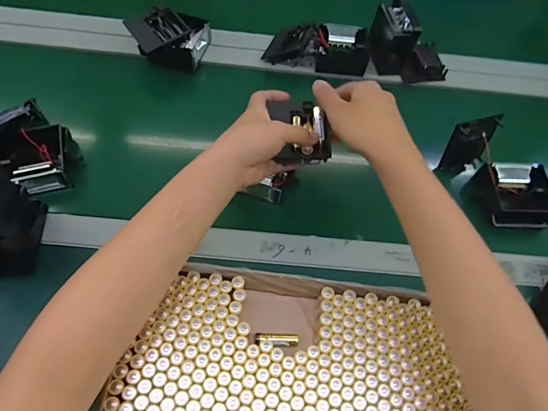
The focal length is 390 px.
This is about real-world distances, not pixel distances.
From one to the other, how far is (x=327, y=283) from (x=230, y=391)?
5.90 inches

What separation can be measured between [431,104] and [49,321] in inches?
25.60

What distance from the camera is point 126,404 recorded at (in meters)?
0.372

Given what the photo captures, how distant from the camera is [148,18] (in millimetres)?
620

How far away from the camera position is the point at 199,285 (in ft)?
1.403

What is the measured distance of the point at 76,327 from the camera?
0.310 m

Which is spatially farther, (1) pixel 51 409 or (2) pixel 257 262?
(2) pixel 257 262

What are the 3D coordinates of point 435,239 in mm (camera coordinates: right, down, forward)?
(155, 32, 375)

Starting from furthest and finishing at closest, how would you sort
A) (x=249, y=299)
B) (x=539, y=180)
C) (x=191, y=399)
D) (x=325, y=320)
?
1. (x=539, y=180)
2. (x=249, y=299)
3. (x=325, y=320)
4. (x=191, y=399)

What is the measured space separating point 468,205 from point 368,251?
0.176 metres

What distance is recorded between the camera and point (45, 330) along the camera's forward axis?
1.025ft

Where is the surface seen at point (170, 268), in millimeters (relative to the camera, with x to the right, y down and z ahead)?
(-97, 59, 368)

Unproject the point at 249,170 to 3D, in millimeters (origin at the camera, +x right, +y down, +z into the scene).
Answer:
(-26, -37, 421)

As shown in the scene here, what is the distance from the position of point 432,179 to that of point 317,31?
397 mm

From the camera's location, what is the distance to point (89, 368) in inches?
12.20

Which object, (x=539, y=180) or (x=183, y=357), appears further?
(x=539, y=180)

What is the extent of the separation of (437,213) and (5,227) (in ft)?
1.491

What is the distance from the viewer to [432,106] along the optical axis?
69.2 centimetres

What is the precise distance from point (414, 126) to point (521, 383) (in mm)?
498

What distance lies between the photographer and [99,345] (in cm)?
31.7

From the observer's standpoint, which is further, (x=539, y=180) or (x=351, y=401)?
(x=539, y=180)

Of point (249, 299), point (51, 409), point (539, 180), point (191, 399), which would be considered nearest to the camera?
point (51, 409)

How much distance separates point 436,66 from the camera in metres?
0.669
